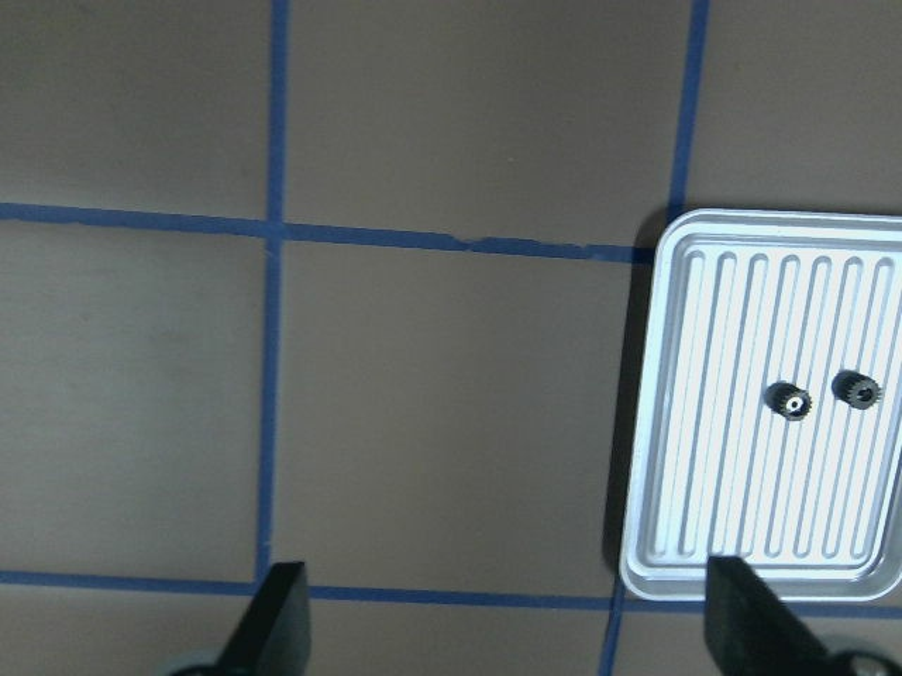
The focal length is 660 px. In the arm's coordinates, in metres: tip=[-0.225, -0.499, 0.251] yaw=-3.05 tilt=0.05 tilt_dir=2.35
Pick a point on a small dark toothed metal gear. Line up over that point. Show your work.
Small dark toothed metal gear: at (853, 387)
Where the gripper would land: (459, 367)
Error right in the picture ≈ 0.248 m
Error up in the picture ≈ -0.017 m
Picture right, in the arm's axes = (cos(yaw), sin(yaw)) = (cos(-3.05), sin(-3.05)) = (-0.996, -0.091)
Picture up, in the arm's axes = (-sin(yaw), cos(yaw)) = (0.091, -0.996)
Move = error right × picture right + error up × picture up = 0.248 × (-0.996, -0.091) + (-0.017) × (0.091, -0.996) = (-0.249, -0.006) m
Goal = tip + move = (-0.225, -0.499) + (-0.249, -0.006) = (-0.474, -0.505) m
Distance to move = √((-0.249)² + (-0.006)²) = 0.249 m
Lined up already (within 0.02 m)? 0.249 ≥ 0.02, so no
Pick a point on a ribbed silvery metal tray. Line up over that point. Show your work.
Ribbed silvery metal tray: at (768, 296)
Where the gripper would land: (459, 367)
Error right in the picture ≈ 0.195 m
Error up in the picture ≈ 0.041 m
Picture right, in the arm's axes = (cos(yaw), sin(yaw)) = (cos(-3.05), sin(-3.05)) = (-0.996, -0.091)
Picture up, in the arm's axes = (-sin(yaw), cos(yaw)) = (0.091, -0.996)
Move = error right × picture right + error up × picture up = 0.195 × (-0.996, -0.091) + 0.041 × (0.091, -0.996) = (-0.190, -0.059) m
Goal = tip + move = (-0.225, -0.499) + (-0.190, -0.059) = (-0.415, -0.558) m
Distance to move = √((-0.190)² + (-0.059)²) = 0.199 m
Lined up already (within 0.02 m)? 0.199 ≥ 0.02, so no
